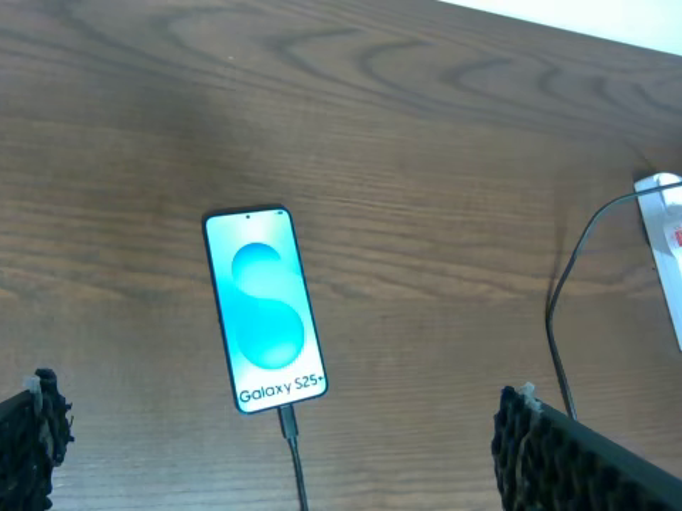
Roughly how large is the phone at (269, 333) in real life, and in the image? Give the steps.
True size ≈ 15.8 cm
Edges: (244, 208), (283, 403)
Size in the image = √((283 - 244)² + (403 - 208)²) = 199 px
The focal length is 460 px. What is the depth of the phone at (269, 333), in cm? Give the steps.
Depth = focal length × true size / size in the image = 460 × 15.8 / 199 = 36.5 cm
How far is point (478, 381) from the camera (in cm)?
41.6
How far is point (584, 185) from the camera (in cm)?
52.7
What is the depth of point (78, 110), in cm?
37.2
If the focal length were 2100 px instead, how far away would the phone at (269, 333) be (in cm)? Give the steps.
Depth = focal length × true size / size in the image = 2100 × 15.8 / 199 = 166.7 cm
